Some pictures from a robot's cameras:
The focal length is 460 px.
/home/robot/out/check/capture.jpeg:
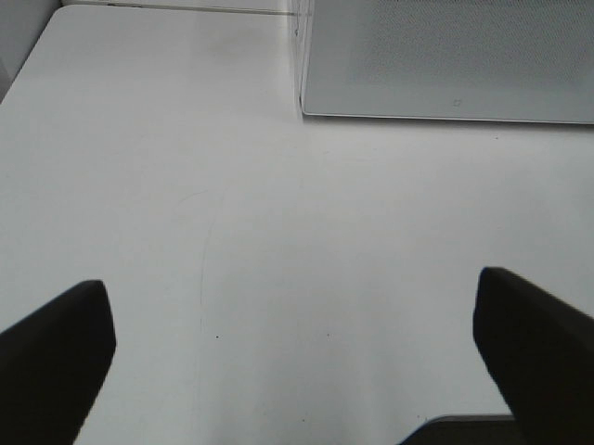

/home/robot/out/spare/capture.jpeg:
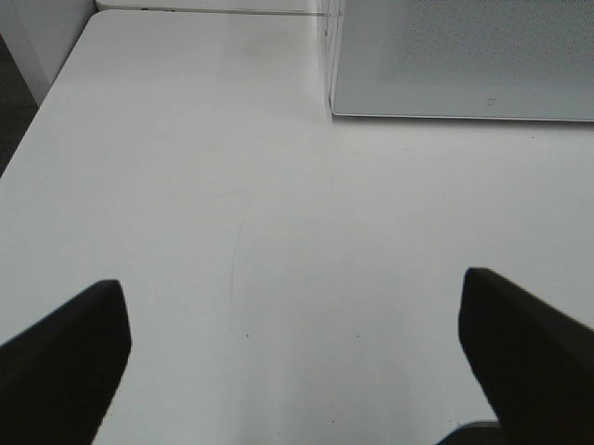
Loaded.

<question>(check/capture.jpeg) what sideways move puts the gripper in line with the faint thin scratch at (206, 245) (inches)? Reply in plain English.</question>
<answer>That's 3.1 inches left.</answer>
